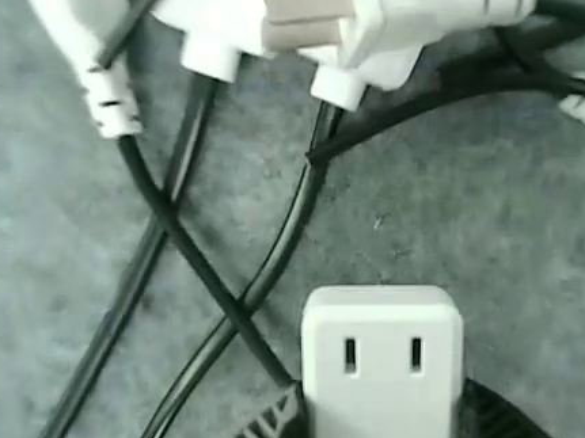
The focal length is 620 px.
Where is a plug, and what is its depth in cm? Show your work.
Location: (383, 346)
Edges: (311, 422), (454, 422)
Apparent span = 454 − 311 = 143 px
Physical span ≈ 2.6 cm
Distance = focal length × physical span / apparent span = 620 × 2.6 / 143 = 11.3 cm
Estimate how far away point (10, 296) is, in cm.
14.1
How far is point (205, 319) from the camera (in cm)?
14.5
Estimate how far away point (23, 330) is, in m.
0.142
